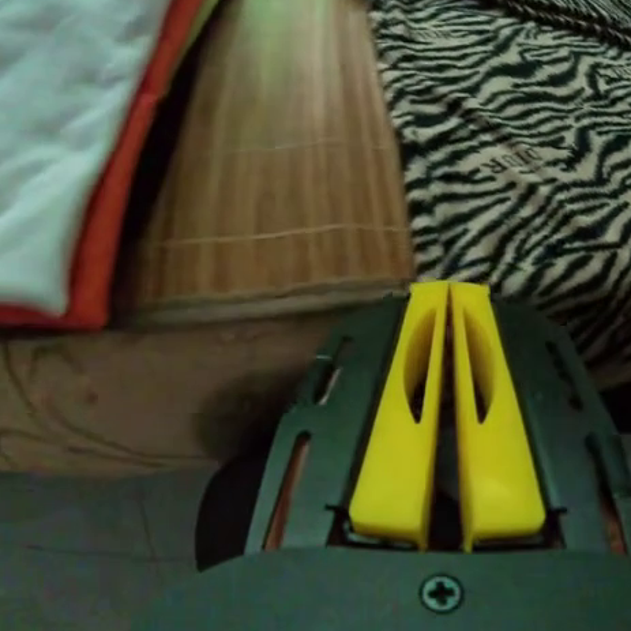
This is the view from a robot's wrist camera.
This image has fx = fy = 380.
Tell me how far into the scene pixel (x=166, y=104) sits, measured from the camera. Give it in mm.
~298 millimeters
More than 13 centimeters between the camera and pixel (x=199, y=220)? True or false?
True
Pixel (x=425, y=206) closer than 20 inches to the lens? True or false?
True
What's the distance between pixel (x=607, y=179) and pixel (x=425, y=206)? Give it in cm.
~19.8 centimeters
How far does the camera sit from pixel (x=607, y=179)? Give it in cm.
~27.5 centimeters
